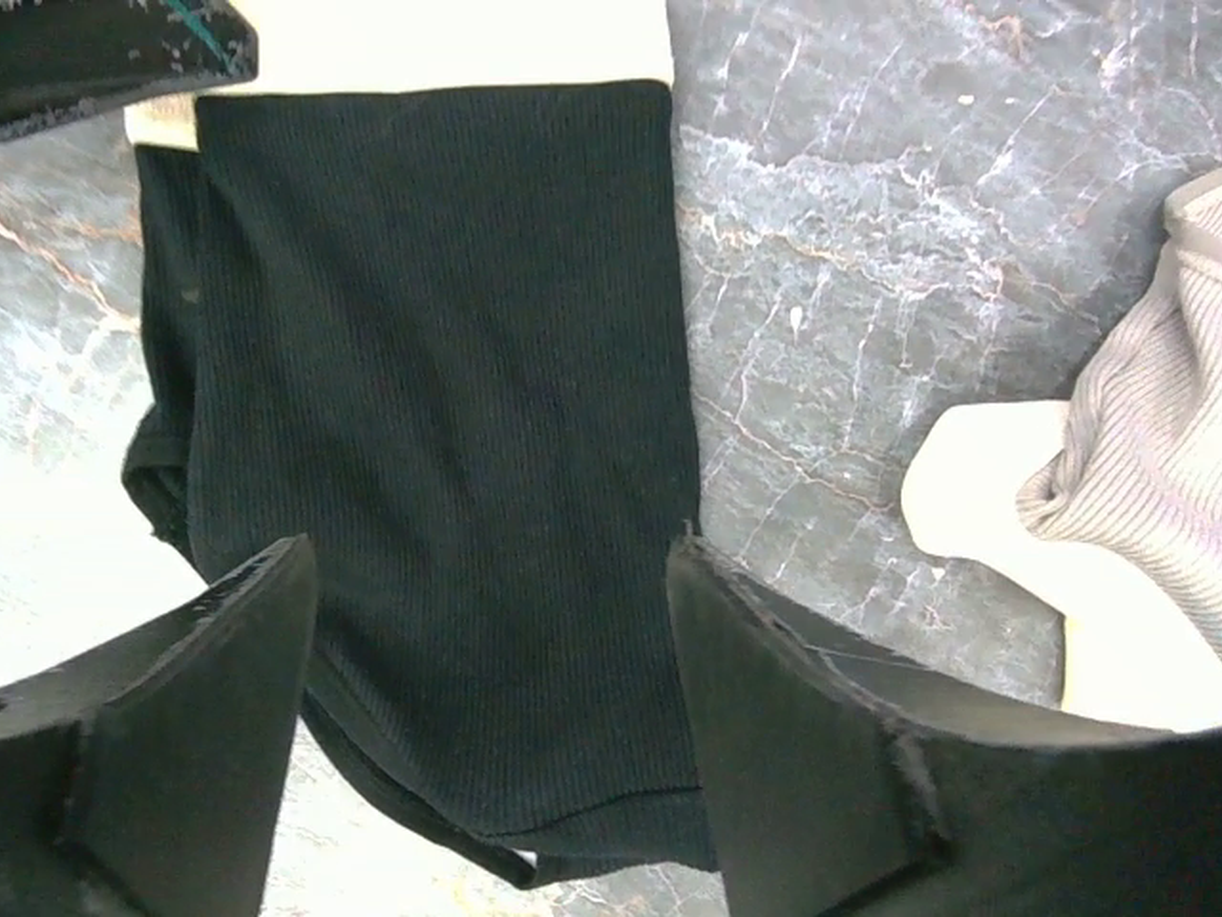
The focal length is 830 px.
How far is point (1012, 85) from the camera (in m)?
0.222
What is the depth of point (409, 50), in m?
0.225
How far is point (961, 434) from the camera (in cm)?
20.7
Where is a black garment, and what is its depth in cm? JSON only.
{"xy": [417, 358], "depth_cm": 21.8}
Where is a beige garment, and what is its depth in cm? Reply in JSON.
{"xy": [1175, 486], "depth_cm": 17.5}
